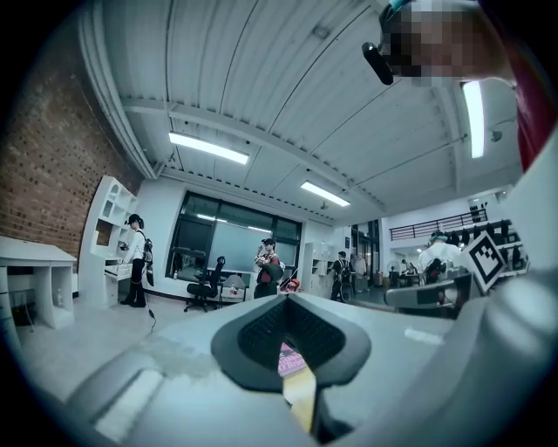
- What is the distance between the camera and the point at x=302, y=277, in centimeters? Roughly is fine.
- about 357 cm
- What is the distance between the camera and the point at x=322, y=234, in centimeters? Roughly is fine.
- about 423 cm
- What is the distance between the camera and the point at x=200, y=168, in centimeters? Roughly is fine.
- about 244 cm
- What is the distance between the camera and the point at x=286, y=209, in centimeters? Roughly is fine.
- about 368 cm
